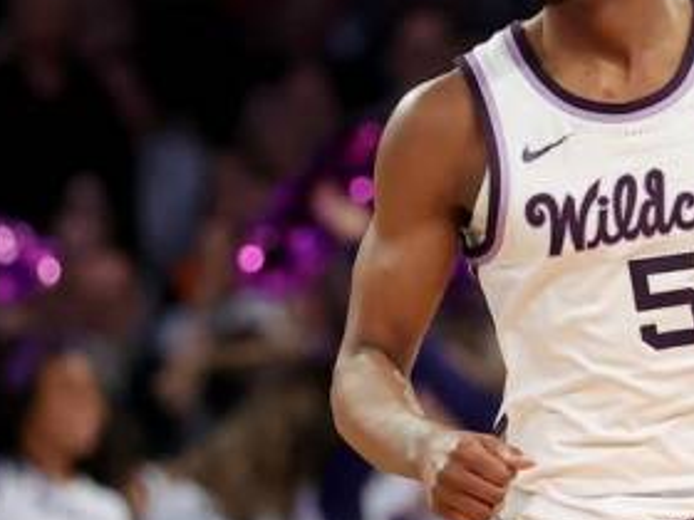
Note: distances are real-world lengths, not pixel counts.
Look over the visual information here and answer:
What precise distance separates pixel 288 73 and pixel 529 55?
13340 millimetres

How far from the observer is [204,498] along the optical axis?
1928 cm

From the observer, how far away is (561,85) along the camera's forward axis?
33.5ft

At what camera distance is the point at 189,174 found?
77.8 feet

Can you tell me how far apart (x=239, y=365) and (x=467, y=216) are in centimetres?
1004

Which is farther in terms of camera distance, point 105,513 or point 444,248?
point 105,513

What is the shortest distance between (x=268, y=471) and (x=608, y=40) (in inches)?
340

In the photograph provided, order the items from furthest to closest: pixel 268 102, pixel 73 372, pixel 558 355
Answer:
pixel 268 102 → pixel 73 372 → pixel 558 355

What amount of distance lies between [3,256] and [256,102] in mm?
6110

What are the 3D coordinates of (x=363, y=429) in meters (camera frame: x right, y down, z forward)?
(0.02, 0.23, 9.89)

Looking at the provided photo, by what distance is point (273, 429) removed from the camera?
18764 millimetres

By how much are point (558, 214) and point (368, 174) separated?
740 centimetres

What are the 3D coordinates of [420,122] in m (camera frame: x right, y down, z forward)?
(0.10, -0.19, 10.15)

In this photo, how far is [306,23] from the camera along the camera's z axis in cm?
2402

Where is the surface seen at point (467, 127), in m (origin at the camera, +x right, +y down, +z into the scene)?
(0.17, -0.18, 10.15)

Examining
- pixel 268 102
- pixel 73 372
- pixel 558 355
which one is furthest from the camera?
pixel 268 102

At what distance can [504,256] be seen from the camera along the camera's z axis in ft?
33.2

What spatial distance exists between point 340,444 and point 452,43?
4.90 metres

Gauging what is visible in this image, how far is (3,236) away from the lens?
17.5m

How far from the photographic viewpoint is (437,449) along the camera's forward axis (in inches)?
369

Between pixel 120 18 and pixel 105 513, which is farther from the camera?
pixel 120 18

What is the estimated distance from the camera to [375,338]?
10.2 meters
